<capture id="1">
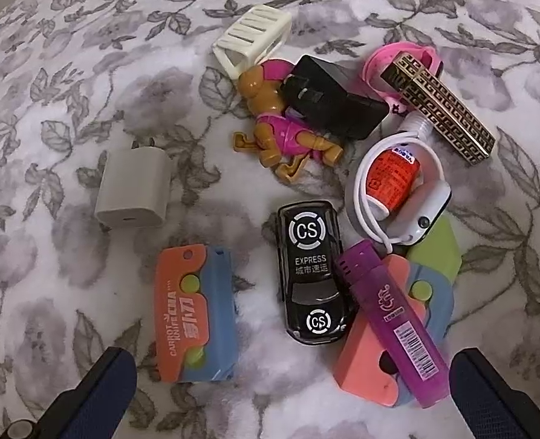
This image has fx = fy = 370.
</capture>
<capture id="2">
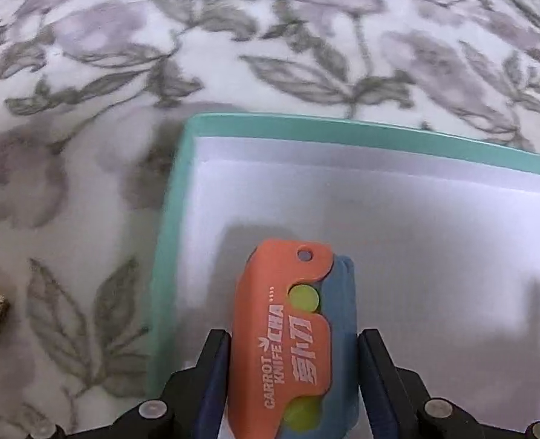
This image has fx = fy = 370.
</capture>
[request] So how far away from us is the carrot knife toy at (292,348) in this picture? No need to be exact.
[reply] In this image, the depth of the carrot knife toy at (292,348) is roughly 10 centimetres.
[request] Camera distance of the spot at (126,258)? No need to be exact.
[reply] The scene depth at the spot at (126,258) is 14 centimetres.
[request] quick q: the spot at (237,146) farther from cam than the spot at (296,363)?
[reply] Yep
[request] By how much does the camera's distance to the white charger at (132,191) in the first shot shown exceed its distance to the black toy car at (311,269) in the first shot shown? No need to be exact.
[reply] The difference in camera distance, the white charger at (132,191) in the first shot shown minus the black toy car at (311,269) in the first shot shown, is 4 centimetres.
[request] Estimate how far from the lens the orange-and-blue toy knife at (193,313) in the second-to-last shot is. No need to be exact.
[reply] The photo places the orange-and-blue toy knife at (193,313) in the second-to-last shot at a depth of 17 centimetres.
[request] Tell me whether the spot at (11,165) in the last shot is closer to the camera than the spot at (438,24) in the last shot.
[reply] Yep
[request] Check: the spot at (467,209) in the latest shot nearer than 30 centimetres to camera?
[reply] Yep
